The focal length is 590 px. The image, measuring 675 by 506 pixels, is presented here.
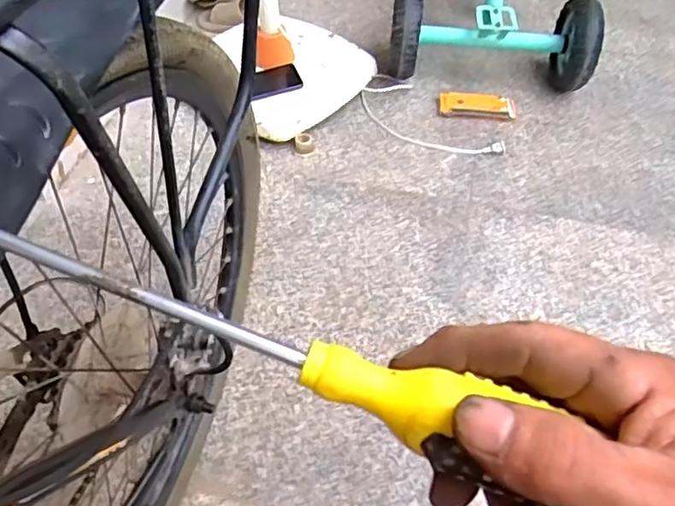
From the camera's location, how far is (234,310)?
0.828m

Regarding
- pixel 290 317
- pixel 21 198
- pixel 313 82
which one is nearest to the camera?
pixel 21 198

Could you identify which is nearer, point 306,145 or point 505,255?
point 505,255

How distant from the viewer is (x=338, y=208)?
1099mm

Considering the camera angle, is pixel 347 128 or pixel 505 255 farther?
pixel 347 128

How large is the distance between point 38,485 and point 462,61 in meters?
1.300

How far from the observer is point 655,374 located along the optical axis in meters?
0.177

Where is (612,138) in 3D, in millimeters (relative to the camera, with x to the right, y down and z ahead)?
(563, -236, 1214)

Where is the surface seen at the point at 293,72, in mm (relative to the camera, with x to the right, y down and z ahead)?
(-92, -377, 1236)

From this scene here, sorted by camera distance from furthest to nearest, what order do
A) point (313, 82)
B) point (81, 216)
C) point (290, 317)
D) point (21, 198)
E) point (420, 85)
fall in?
point (420, 85), point (313, 82), point (81, 216), point (290, 317), point (21, 198)

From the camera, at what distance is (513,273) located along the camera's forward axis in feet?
3.329

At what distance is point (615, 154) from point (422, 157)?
0.384 metres

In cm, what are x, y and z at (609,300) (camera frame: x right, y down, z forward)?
(45.2, 7.9, 98.4)

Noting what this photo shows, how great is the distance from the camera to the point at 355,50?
4.223 feet

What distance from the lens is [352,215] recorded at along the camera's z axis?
1090 mm

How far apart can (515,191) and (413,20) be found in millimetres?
394

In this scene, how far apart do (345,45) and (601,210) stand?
0.631 m

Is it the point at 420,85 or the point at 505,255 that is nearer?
the point at 505,255

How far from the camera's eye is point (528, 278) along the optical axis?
3.315 feet

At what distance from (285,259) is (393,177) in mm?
285

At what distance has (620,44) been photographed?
1.379 metres

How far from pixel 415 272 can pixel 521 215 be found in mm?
243

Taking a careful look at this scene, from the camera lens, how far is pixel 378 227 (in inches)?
42.32
